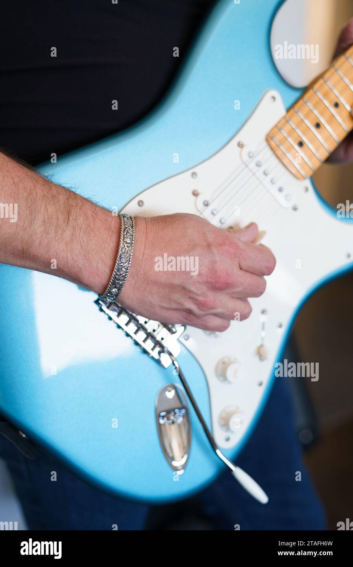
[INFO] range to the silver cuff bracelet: 44.4cm
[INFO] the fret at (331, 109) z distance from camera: 55.2cm
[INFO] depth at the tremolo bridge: 50.4cm
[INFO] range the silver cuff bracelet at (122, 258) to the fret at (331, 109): 23.4cm
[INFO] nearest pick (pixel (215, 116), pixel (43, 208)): pixel (43, 208)
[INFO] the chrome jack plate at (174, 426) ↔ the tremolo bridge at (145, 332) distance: 7.7cm
